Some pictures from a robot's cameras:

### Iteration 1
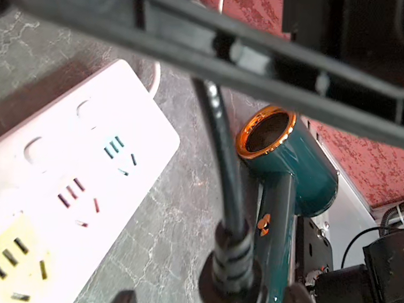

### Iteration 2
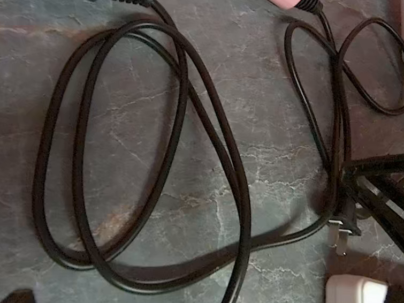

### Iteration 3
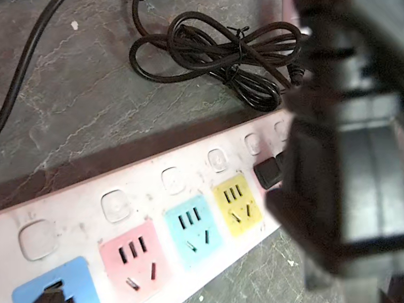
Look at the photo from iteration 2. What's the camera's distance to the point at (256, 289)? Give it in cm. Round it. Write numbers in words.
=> twenty-two centimetres
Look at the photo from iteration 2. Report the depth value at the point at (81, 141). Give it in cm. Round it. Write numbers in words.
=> eighteen centimetres
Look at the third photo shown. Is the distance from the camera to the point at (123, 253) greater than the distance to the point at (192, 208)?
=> no
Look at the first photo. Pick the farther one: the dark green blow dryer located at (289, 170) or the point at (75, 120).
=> the dark green blow dryer located at (289, 170)
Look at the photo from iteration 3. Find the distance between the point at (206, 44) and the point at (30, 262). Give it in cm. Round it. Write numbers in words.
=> nineteen centimetres
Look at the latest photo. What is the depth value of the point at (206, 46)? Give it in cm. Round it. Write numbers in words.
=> twenty-nine centimetres
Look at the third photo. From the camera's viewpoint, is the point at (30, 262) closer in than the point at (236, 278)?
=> yes
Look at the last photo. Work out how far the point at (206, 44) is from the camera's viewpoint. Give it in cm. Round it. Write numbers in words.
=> twenty-nine centimetres
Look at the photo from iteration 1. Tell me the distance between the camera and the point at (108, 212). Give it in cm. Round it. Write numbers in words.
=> twenty-one centimetres
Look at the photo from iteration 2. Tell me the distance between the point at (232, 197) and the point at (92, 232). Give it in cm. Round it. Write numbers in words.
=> eight centimetres
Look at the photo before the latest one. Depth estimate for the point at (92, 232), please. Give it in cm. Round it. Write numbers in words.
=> eighteen centimetres
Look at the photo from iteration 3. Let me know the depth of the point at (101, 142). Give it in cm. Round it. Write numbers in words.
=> twenty-five centimetres
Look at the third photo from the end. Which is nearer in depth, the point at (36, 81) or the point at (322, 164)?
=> the point at (36, 81)
